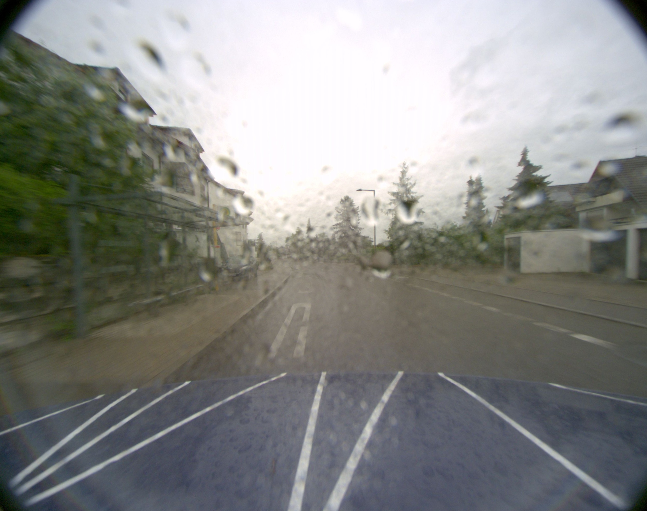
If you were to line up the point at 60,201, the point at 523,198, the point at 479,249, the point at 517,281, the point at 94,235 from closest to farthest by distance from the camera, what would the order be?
1. the point at 60,201
2. the point at 94,235
3. the point at 517,281
4. the point at 479,249
5. the point at 523,198

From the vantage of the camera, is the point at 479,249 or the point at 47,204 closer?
the point at 47,204

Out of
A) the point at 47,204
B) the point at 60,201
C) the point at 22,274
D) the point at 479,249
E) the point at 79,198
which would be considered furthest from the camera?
the point at 479,249

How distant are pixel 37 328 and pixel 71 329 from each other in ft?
1.57

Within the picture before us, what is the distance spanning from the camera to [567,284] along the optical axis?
9.81m

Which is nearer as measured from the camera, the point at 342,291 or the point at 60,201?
the point at 60,201

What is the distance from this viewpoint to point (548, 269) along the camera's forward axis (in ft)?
43.1

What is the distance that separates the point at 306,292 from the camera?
10.2 m

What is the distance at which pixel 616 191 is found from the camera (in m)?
23.4

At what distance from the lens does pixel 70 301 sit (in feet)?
11.8

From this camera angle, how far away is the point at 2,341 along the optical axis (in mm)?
3156

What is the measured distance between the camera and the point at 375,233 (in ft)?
79.2

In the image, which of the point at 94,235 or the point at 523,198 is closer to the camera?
the point at 94,235

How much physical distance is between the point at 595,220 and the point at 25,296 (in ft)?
128

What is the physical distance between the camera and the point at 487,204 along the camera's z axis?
1385 inches

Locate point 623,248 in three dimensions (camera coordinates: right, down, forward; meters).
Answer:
(13.49, -0.43, 10.26)

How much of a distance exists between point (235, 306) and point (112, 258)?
3202 mm

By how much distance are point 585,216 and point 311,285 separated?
105 feet

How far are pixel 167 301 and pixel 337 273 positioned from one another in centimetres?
1526

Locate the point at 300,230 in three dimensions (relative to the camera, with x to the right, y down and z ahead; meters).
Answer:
(-8.40, -9.59, 79.26)

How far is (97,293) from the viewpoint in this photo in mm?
4575

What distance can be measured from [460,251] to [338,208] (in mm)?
29720

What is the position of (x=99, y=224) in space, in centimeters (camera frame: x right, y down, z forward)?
(-502, -74, 507)
